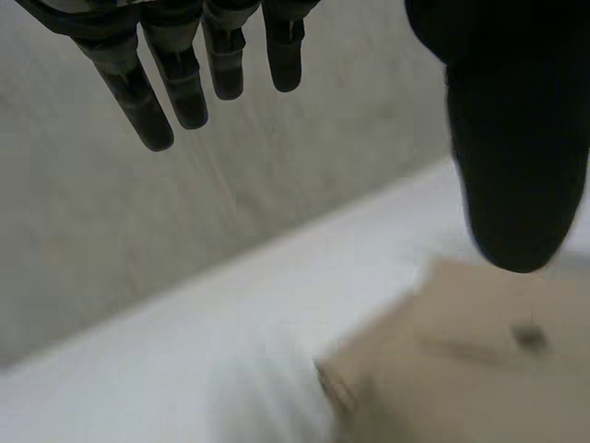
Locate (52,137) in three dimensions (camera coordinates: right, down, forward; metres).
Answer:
(-0.400, -0.144, 0.589)

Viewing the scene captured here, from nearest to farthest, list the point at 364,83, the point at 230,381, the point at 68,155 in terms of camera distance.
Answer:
1. the point at 230,381
2. the point at 68,155
3. the point at 364,83

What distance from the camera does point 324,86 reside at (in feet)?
2.438

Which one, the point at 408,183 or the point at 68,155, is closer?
the point at 68,155

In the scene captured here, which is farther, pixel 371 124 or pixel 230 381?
pixel 371 124

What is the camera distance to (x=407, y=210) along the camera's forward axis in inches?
26.54

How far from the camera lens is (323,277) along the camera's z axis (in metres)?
0.574

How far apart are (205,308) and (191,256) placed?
0.466 ft

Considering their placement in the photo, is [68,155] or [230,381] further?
[68,155]

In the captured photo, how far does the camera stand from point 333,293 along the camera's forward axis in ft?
1.739

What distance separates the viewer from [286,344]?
0.470 meters

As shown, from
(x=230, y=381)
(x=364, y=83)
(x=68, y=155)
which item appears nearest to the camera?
(x=230, y=381)

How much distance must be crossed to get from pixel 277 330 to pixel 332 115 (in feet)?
1.540

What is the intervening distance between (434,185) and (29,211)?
743 millimetres

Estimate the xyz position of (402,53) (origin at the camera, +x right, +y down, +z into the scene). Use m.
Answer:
(0.235, -0.377, 0.795)

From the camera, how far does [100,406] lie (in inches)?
18.28

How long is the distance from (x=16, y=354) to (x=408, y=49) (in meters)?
0.976

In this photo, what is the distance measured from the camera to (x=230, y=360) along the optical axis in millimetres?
475

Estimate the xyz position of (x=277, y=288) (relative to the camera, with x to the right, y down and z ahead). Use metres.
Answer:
(-0.029, 0.103, 0.587)

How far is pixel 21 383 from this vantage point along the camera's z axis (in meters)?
0.558

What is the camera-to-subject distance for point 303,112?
0.737m

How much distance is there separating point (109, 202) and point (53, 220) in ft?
0.303

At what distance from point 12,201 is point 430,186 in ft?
2.479
